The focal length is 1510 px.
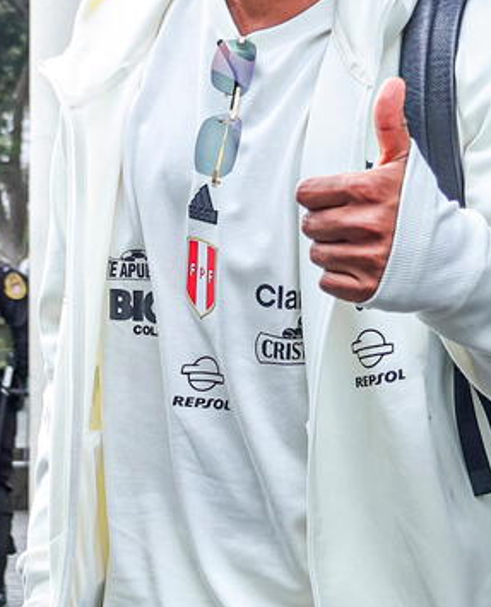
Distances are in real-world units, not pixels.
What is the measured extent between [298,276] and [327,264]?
0.38 metres

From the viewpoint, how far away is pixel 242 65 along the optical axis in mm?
2008

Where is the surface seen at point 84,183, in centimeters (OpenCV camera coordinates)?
(-22, -17, 207)

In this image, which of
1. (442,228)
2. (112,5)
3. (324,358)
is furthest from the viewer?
(112,5)

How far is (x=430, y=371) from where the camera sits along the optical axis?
183cm

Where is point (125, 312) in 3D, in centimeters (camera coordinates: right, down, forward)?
(-16, 1, 206)

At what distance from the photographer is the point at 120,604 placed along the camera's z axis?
6.71 ft

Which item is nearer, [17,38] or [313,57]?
[313,57]

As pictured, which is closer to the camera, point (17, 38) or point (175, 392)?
point (175, 392)

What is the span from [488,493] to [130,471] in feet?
1.57

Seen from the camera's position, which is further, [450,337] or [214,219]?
[214,219]

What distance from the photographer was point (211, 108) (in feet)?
6.60

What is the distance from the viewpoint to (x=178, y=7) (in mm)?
2191

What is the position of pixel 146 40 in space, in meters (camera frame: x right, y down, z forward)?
(-0.14, -0.38, 2.15)

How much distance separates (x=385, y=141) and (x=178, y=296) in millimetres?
553

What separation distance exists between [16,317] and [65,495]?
7.15 metres

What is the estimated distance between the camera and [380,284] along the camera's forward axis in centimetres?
150

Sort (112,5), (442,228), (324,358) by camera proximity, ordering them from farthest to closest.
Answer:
1. (112,5)
2. (324,358)
3. (442,228)

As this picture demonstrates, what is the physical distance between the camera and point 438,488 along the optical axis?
5.96 ft

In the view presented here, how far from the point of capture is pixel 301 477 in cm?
188

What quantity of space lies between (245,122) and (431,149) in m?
0.30

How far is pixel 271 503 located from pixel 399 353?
25cm

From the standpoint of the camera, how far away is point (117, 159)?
207 cm
